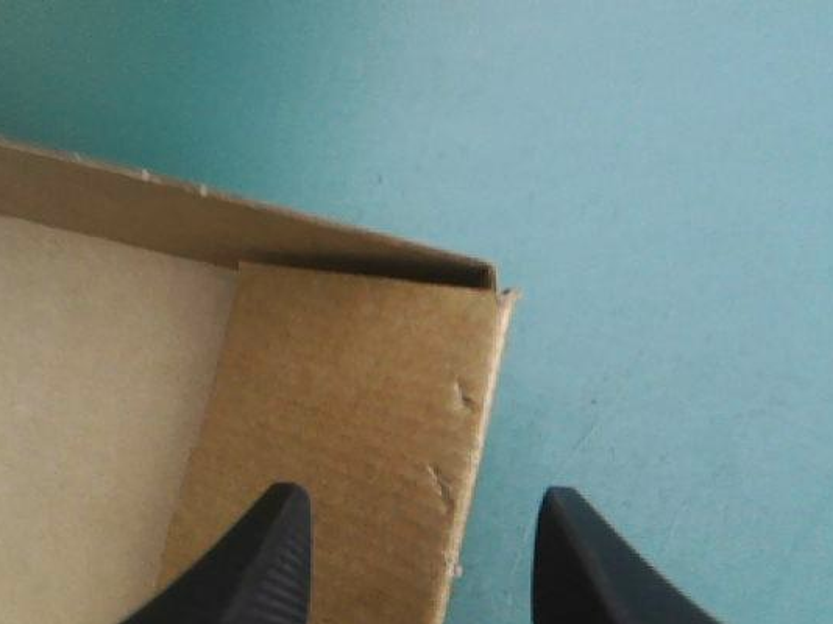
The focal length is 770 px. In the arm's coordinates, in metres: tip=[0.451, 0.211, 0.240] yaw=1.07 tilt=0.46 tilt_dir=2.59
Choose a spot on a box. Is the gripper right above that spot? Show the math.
Box: at (147, 350)
Going straight down, the gripper lands at: (406, 472)
Gap right in the picture ≈ -0.088 m
Gap up in the picture ≈ 0.041 m
Picture right, in the arm's axes = (cos(yaw), sin(yaw)) = (cos(1.07), sin(1.07)) = (0.480, 0.877)
Picture up, in the arm's axes = (-sin(yaw), cos(yaw)) = (-0.877, 0.480)
Move = gap right × picture right + gap up × picture up = -0.088 × (0.480, 0.877) + 0.041 × (-0.877, 0.480) = (-0.078, -0.057) m
Target = tip + move = (0.451, 0.211) + (-0.078, -0.057) = (0.373, 0.154) m
Distance to move = √((-0.078)² + (-0.057)²) = 0.097 m
Lined up (within 0.02 m)? 0.097 ≥ 0.02, so no
